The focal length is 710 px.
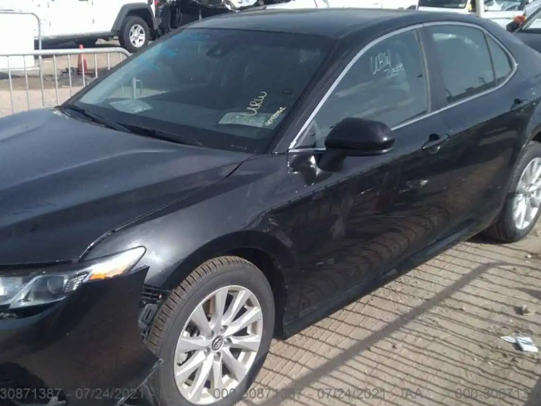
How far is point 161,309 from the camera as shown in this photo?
9.07 feet

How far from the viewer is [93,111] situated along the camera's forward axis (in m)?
3.93

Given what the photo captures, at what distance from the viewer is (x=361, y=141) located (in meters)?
3.25

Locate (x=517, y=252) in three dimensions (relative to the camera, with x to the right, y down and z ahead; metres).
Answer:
(1.79, 0.36, 5.34)

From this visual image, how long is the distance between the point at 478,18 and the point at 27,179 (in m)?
3.33

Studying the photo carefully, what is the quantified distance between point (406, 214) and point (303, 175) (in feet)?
2.90

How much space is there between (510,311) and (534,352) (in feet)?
1.61

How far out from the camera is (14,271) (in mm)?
2521

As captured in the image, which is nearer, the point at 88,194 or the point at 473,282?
the point at 88,194

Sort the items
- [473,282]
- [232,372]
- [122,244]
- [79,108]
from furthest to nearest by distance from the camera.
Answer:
1. [473,282]
2. [79,108]
3. [232,372]
4. [122,244]

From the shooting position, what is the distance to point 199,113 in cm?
365

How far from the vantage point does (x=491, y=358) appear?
3.90 meters

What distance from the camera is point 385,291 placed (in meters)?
4.59

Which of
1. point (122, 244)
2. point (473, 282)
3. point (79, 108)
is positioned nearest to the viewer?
point (122, 244)

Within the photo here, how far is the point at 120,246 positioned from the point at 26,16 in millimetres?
9123

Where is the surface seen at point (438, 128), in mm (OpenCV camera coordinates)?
(939, -418, 4098)

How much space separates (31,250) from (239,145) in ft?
3.83

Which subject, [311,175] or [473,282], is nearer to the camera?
[311,175]

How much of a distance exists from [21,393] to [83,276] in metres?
0.49

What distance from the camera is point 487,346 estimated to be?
4023mm

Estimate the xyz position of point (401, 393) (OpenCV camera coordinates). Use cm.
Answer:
(64, 94, 354)

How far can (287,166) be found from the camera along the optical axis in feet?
10.7

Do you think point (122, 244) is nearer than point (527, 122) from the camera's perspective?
Yes
